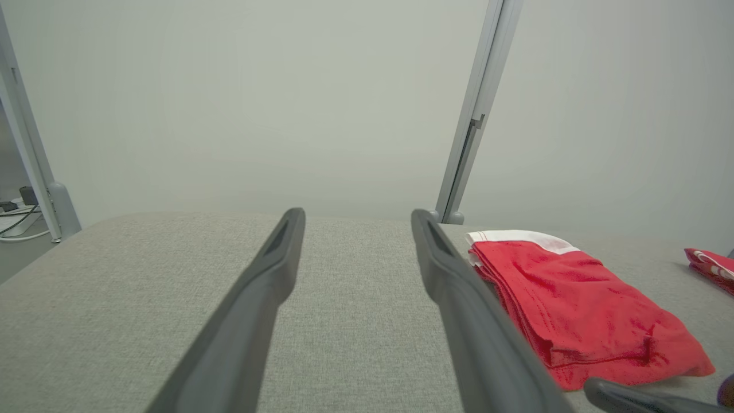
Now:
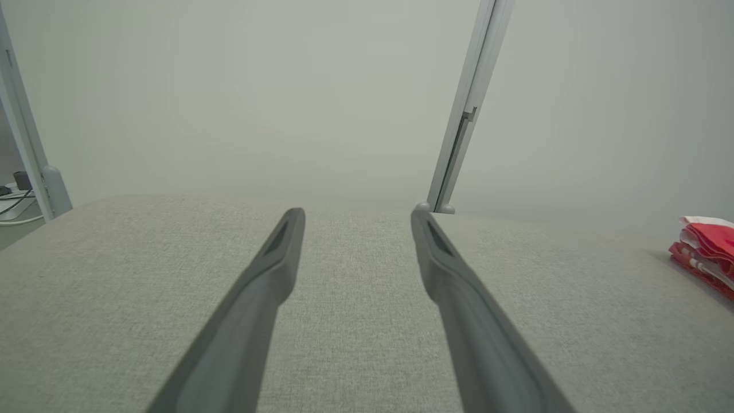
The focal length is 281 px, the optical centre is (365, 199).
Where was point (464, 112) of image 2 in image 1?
[472, 119]
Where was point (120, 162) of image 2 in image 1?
[126, 177]
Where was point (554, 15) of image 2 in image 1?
[561, 20]
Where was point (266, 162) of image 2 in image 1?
[273, 174]
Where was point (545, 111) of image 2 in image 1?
[554, 116]
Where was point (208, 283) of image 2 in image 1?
hidden
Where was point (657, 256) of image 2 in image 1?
[676, 264]
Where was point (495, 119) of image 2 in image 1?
[503, 125]
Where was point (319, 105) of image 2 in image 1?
[325, 116]
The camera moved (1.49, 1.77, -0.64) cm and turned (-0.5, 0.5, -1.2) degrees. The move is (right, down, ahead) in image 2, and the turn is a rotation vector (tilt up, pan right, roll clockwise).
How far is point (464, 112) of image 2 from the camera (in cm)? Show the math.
Same point in image 1: (472, 119)
Lens distortion: small
Corrected for the turn = (472, 119) rotated by (0.5, -0.5, 1.2) degrees = (471, 119)
Disparity in x = 471 - 464 = 7 px, too small to triangulate
Depth ≈ 66.7 cm
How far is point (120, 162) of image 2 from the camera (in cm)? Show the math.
Same point in image 1: (126, 177)
Lens distortion: too large to triangulate
Depth ≈ 66.9 cm
